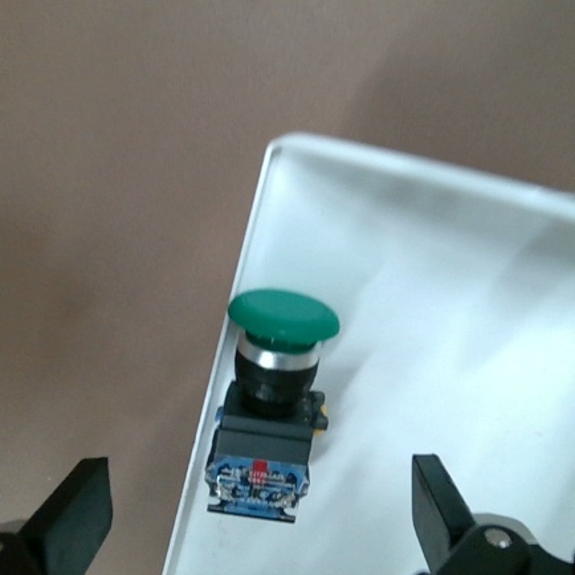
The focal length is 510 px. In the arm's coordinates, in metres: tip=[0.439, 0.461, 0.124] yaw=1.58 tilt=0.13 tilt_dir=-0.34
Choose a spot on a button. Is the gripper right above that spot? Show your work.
Button: pixel (272, 396)
Spot straight below the gripper: (266, 433)
Error right in the image ≈ 0.002 m
Error up in the image ≈ 0.014 m
Image right, in the arm's axes = (cos(yaw), sin(yaw)) = (cos(1.58), sin(1.58)) = (-0.009, 1.000)
Image up, in the arm's axes = (-sin(yaw), cos(yaw)) = (-1.000, -0.009)
Move = error right × image right + error up × image up = 0.002 × (-0.009, 1.000) + 0.014 × (-1.000, -0.009) = (-0.014, 0.002) m
Target = tip + move = (0.439, 0.461) + (-0.014, 0.002) = (0.425, 0.463) m
Distance to move = √((-0.014)² + 0.002²) = 0.014 m
Lined up (within 0.02 m)? 0.014 < 0.02, so yes
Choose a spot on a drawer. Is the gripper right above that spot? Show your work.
Drawer: pixel (505, 357)
Spot straight below the gripper: (266, 433)
Error right in the image ≈ 0.096 m
Error up in the image ≈ 0.015 m
Image right, in the arm's axes = (cos(yaw), sin(yaw)) = (cos(1.58), sin(1.58)) = (-0.009, 1.000)
Image up, in the arm's axes = (-sin(yaw), cos(yaw)) = (-1.000, -0.009)
Move = error right × image right + error up × image up = 0.096 × (-0.009, 1.000) + 0.015 × (-1.000, -0.009) = (-0.016, 0.096) m
Target = tip + move = (0.439, 0.461) + (-0.016, 0.096) = (0.423, 0.557) m
Distance to move = √((-0.016)² + 0.096²) = 0.097 m
Lined up (within 0.02 m)? 0.097 ≥ 0.02, so no
